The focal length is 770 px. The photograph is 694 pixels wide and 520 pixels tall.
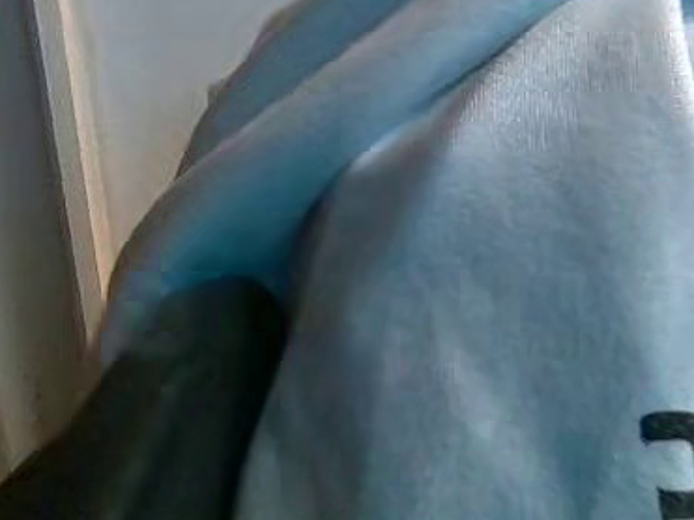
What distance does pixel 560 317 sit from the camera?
0.064 metres

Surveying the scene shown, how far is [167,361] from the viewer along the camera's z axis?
0.075 metres

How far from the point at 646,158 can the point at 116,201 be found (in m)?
0.254

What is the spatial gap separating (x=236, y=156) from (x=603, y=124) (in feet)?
0.136

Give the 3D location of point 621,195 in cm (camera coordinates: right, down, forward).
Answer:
(2.4, -0.6, 6.5)

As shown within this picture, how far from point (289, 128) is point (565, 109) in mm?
31

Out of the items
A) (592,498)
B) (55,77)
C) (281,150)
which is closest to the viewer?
(592,498)

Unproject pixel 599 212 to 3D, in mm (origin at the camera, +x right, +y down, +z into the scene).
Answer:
(22, -4, 65)

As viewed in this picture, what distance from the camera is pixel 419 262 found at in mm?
70

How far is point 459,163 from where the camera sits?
0.232ft

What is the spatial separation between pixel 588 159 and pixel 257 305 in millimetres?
41

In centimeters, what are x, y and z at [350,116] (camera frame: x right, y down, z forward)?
(0.0, -1.5, 8.1)

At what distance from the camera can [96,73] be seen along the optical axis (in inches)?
10.99

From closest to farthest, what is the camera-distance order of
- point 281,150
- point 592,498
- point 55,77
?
point 592,498
point 281,150
point 55,77

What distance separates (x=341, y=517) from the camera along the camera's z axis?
0.067 meters

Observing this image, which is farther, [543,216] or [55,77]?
[55,77]

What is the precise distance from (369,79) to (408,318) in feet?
0.091

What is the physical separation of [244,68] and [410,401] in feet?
0.192

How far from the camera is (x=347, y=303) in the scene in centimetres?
7.4

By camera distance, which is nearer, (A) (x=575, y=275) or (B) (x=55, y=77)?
(A) (x=575, y=275)

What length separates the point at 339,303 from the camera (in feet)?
0.245

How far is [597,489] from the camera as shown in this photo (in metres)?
0.061
